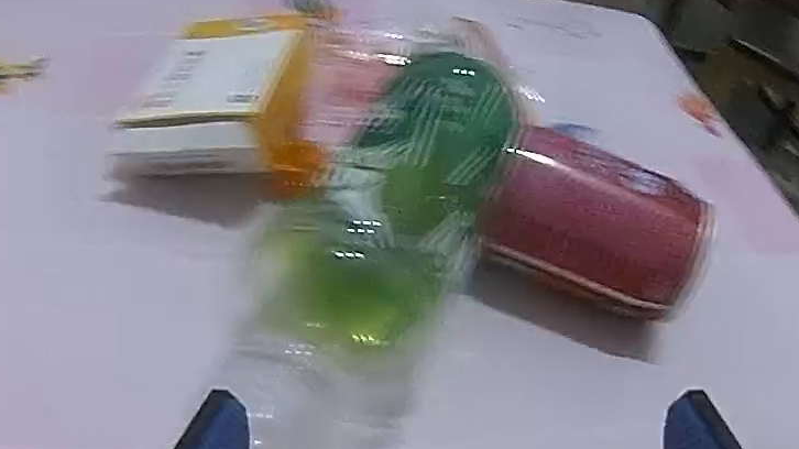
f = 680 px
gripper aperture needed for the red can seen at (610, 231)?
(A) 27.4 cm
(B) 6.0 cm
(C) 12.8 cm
(B)
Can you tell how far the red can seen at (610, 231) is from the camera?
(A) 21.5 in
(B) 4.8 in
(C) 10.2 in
(C)
